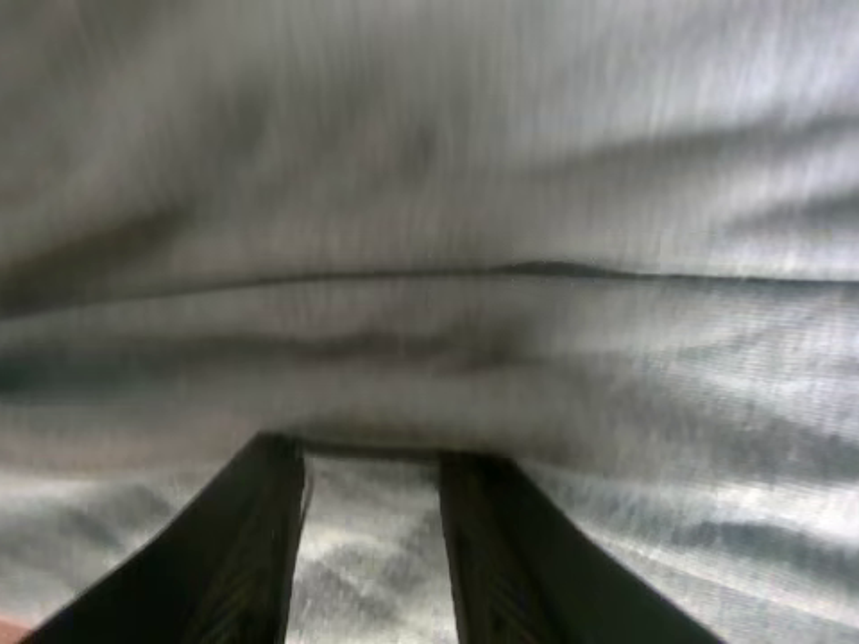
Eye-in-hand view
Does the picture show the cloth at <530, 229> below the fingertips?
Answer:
no
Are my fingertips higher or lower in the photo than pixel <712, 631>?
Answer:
higher
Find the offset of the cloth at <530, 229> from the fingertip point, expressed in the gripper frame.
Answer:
2.4 cm to the right, 4.7 cm up, 1.2 cm forward
